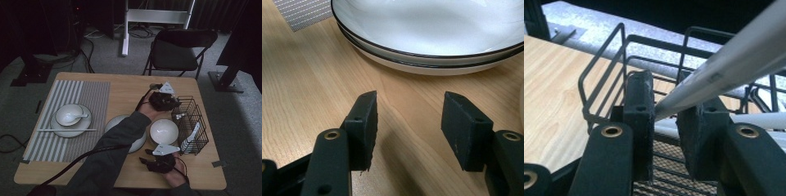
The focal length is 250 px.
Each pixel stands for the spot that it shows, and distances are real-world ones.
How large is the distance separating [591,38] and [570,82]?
44.83 inches

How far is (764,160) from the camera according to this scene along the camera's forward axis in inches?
2.48

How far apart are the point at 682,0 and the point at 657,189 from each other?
1.03 metres

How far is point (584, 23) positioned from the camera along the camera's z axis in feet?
4.90

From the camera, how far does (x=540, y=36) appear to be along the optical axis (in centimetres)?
133.8

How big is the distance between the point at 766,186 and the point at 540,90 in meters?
0.32

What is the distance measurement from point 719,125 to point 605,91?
263 millimetres

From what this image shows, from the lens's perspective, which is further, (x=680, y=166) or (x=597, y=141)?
(x=680, y=166)

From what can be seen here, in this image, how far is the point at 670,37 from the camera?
1.31m

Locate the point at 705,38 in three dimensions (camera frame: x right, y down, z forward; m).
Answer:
(0.237, -0.280, 1.178)

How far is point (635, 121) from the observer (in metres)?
0.08

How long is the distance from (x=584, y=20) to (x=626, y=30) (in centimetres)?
29.4

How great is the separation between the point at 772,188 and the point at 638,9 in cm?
126.0

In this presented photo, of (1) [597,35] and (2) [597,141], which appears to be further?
(1) [597,35]

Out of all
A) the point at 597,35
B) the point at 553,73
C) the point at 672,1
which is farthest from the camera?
the point at 597,35

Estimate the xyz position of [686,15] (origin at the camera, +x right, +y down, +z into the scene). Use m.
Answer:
(0.144, -0.384, 1.154)

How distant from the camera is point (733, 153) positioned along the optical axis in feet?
0.23

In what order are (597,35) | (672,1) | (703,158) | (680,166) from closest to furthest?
(703,158)
(680,166)
(672,1)
(597,35)

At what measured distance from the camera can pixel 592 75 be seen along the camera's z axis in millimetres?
345

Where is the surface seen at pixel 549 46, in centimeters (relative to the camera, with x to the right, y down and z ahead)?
(-16.5, -8.1, 38.1)

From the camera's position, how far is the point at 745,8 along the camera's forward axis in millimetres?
1036

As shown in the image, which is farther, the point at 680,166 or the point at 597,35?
the point at 597,35

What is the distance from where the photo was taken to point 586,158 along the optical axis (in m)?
0.06
